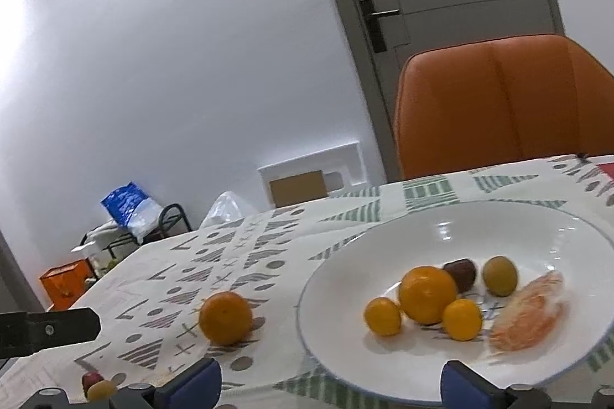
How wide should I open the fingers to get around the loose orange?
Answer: Roughly 0.044 meters.
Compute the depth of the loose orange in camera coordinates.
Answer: About 0.303 meters.
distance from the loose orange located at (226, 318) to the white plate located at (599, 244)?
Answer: Best guess: 0.267 meters.
